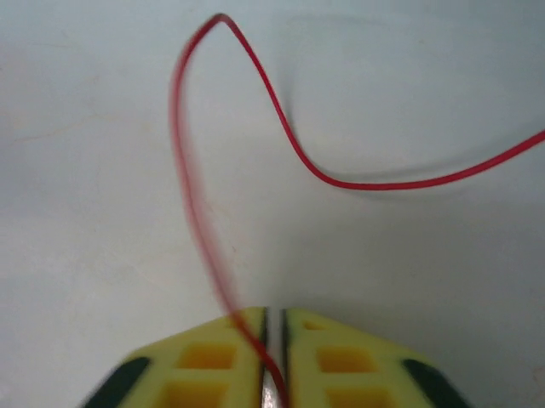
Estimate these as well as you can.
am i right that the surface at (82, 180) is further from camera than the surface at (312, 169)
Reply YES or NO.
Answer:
YES
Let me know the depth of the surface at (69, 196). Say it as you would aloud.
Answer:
fourteen centimetres
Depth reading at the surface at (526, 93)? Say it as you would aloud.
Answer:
nine centimetres
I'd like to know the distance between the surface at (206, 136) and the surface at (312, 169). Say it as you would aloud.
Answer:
four centimetres
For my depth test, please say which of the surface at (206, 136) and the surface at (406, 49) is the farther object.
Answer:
the surface at (206, 136)
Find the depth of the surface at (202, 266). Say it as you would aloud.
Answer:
eleven centimetres
